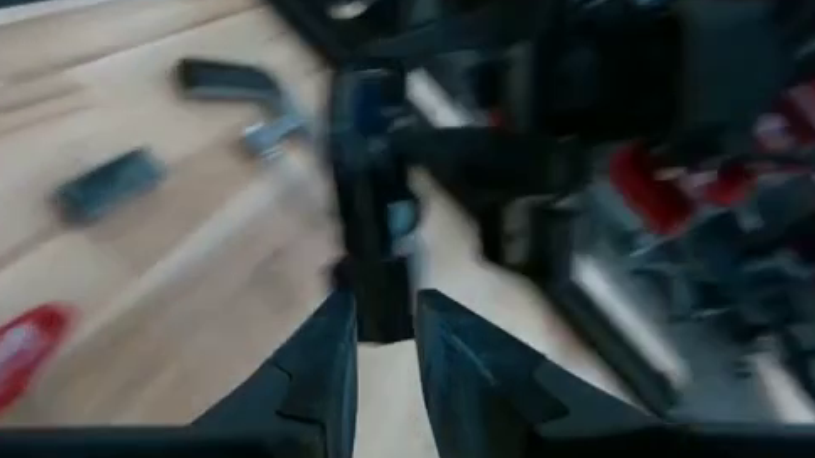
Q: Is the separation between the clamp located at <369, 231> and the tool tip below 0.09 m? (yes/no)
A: yes
